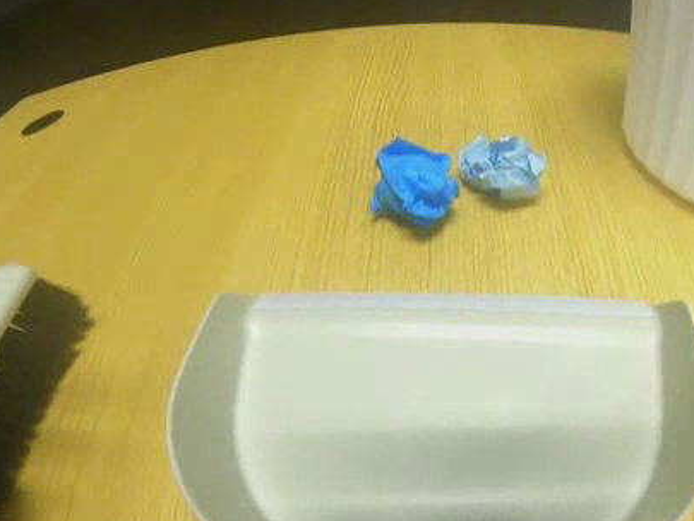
<question>Depth of the white dustpan at pixel (x=442, y=441) from the viewer (millimeters)? Answer in JSON.</question>
<answer>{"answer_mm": 202}</answer>
<question>From the camera, how far is the point at (x=670, y=513) (millimeters)? Answer in JSON.</question>
<answer>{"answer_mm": 147}</answer>
<question>Does the point at (x=19, y=184) lie beyond 1000 mm of the camera? Answer in JSON.</question>
<answer>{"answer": false}</answer>
